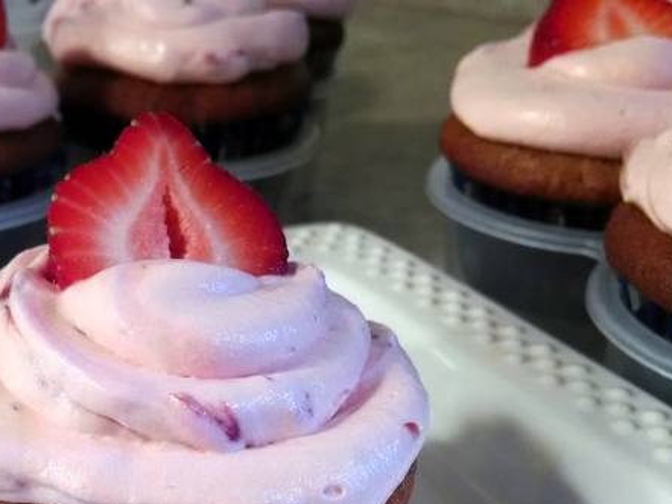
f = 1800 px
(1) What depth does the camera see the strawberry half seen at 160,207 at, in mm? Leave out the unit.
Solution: 269
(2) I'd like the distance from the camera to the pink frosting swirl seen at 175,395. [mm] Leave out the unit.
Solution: 246
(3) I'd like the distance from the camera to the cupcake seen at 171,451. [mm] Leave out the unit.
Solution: 246
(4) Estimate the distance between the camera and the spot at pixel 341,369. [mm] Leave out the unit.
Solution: 257
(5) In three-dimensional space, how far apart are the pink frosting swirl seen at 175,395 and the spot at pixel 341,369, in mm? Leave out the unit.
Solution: 26
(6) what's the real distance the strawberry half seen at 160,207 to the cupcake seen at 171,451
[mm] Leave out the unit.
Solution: 43
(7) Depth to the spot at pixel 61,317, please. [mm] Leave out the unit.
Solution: 262
